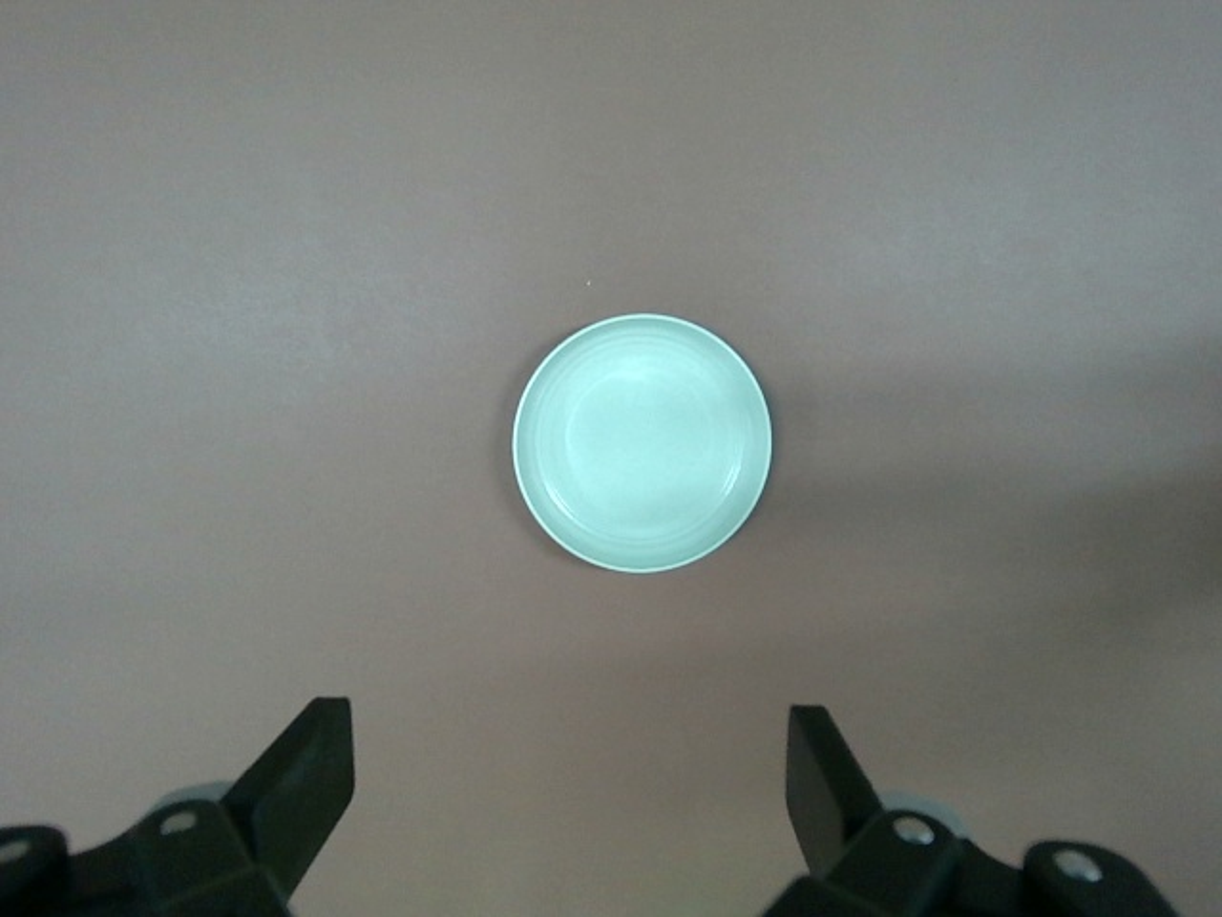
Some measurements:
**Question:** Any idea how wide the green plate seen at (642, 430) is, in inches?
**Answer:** 7.1 inches

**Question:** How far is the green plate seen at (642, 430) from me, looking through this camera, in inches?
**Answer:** 21.0 inches

